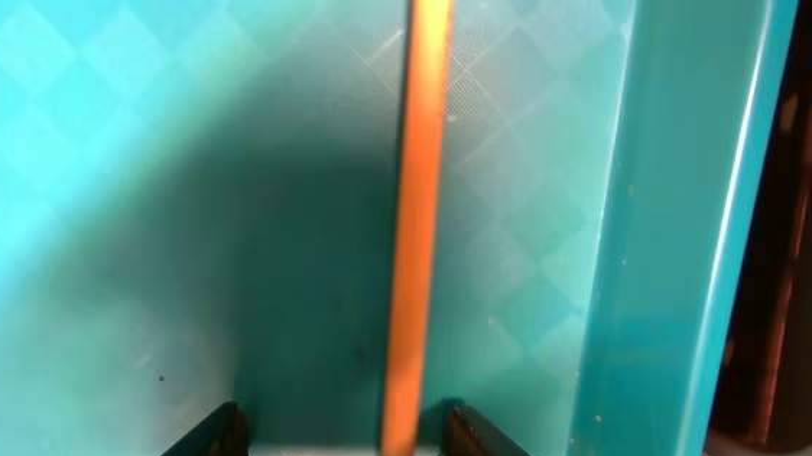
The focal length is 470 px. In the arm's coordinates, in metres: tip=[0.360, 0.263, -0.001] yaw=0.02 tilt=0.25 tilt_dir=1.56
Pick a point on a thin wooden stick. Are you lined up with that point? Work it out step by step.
Thin wooden stick: at (431, 45)
Going straight down, the gripper lands at: (344, 423)
Error right in the image ≈ 0.015 m
Error up in the image ≈ 0.074 m
Image right, in the arm's axes = (cos(yaw), sin(yaw)) = (cos(0.02), sin(0.02)) = (1.000, 0.020)
Image up, in the arm's axes = (-sin(yaw), cos(yaw)) = (-0.020, 1.000)
Move = error right · image right + error up · image up = 0.015 · (1.000, 0.020) + 0.074 · (-0.020, 1.000) = (0.014, 0.074) m
New position = tip + move = (0.360, 0.263) + (0.014, 0.074) = (0.374, 0.337) m
Length of the move = √(0.014² + 0.074²) = 0.075 m
Lined up (within 0.02 m)? 0.075 ≥ 0.02, so no
